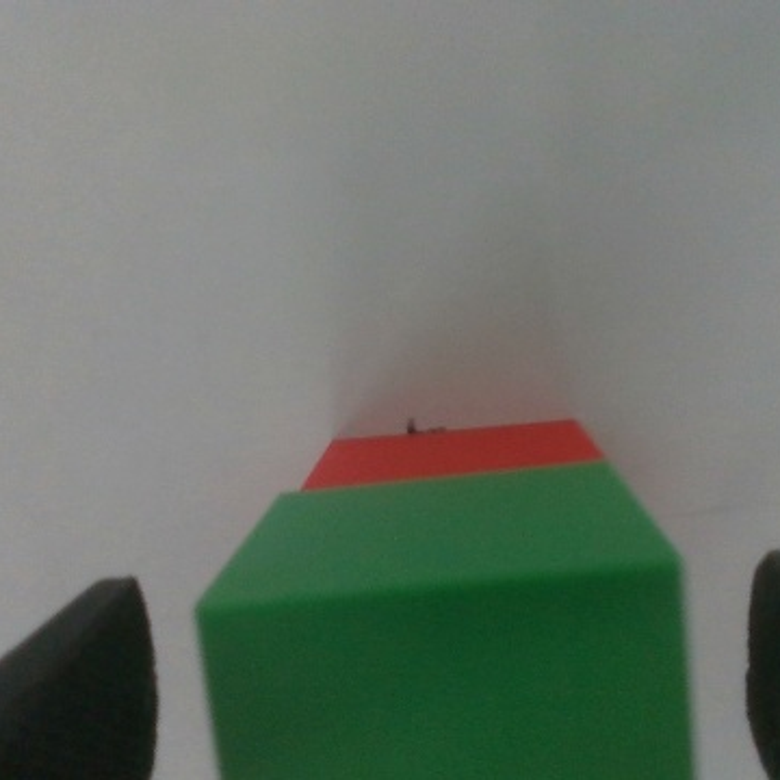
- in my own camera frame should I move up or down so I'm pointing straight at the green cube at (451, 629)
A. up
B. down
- A
